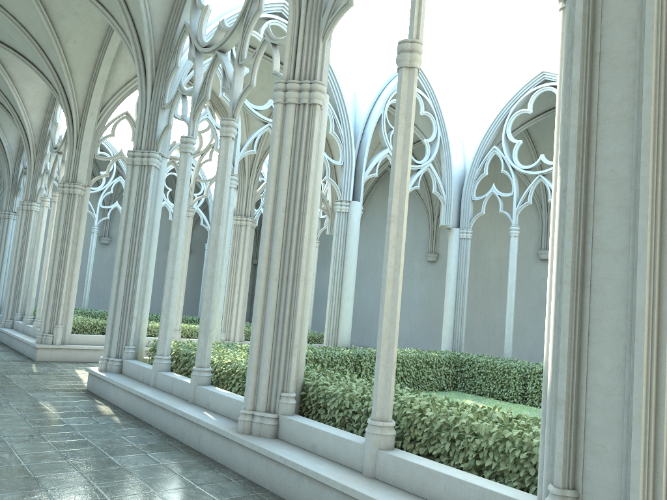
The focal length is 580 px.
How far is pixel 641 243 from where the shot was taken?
3009mm

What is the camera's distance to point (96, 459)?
225 inches

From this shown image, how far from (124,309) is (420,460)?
6603mm

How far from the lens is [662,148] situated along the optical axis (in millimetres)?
3054

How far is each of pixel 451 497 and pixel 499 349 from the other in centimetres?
1535

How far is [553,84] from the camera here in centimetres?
1352

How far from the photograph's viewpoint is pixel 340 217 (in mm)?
12588

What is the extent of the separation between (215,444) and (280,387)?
1.00 m

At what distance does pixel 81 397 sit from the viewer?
29.2 feet

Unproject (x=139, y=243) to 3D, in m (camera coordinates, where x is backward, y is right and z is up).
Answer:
(-9.59, -3.22, 0.10)

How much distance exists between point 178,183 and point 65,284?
617 centimetres

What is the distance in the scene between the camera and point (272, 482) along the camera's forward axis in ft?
17.1

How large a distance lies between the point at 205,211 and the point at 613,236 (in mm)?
27529

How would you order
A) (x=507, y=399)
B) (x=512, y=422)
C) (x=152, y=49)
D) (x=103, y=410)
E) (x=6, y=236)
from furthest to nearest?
(x=6, y=236), (x=507, y=399), (x=152, y=49), (x=103, y=410), (x=512, y=422)

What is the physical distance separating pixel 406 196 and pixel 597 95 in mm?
1837

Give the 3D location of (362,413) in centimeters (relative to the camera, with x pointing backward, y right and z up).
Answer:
(-570, 29, -162)

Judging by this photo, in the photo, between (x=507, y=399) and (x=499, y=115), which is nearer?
(x=507, y=399)

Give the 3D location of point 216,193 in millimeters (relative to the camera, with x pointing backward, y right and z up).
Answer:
(-7553, -1529, 745)

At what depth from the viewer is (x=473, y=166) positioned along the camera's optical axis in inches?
591

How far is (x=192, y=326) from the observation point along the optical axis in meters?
15.7

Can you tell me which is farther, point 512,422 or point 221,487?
point 221,487

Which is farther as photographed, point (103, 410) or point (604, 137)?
point (103, 410)

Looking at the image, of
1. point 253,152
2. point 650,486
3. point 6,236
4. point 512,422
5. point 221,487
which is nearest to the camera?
point 650,486
